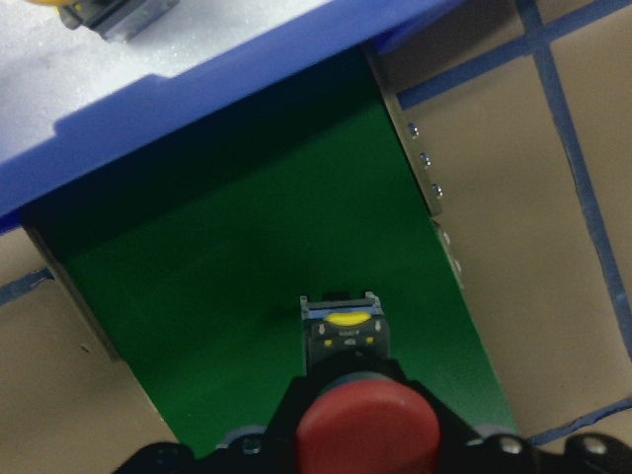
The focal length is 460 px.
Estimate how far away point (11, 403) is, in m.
0.290
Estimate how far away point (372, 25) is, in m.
0.112
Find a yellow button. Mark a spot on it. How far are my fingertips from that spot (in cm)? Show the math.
Where the fingertips would meet: at (354, 403), depth: about 16.0 cm
Yellow button: at (346, 320), depth: about 15.9 cm
Forward = object depth - fingertip depth = 15.9 - 16.0 = -0.1 cm
Right of the fingertips: about -0.3 cm
Down from the fingertips: about -2.9 cm
Distance = sqrt(forward^2 + right^2 + down^2) = sqrt((-0.1)^2 + (-0.3)^2 + (-2.9)^2) = 2.9 cm
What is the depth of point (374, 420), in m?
0.119
